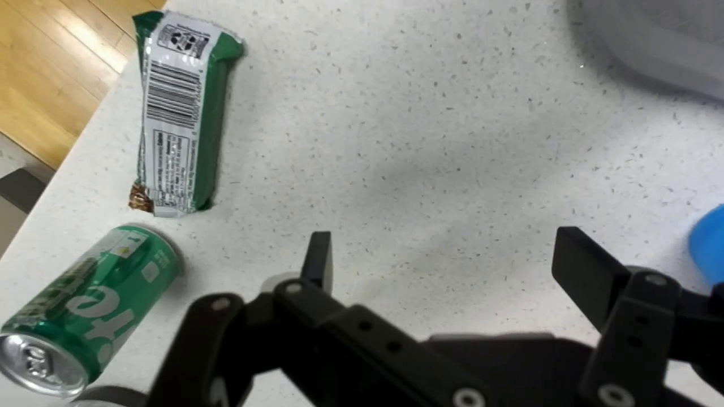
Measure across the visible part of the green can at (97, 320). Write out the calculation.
True size ≈ 5.6 cm
Endpoints: (59, 276), (120, 346)
Apparent size = sqrt((120 - 59)^2 + (346 - 276)^2) = 93 px
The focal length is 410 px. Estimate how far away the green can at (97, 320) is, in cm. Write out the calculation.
Distance = focal length * true size / apparent size = 410 * 5.6 / 93 = 24.7 cm
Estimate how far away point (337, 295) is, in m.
0.317
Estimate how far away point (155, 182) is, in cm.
25.2
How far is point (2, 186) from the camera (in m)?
1.301
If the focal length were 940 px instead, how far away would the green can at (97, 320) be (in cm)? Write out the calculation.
Distance = focal length * true size / apparent size = 940 * 5.6 / 93 = 56.6 cm
